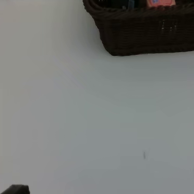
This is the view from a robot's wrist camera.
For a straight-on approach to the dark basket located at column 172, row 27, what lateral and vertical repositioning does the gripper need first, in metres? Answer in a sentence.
Slide 0.052 metres to the right and 0.028 metres up.
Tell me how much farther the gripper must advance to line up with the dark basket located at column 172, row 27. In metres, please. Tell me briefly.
0.255 metres ahead.
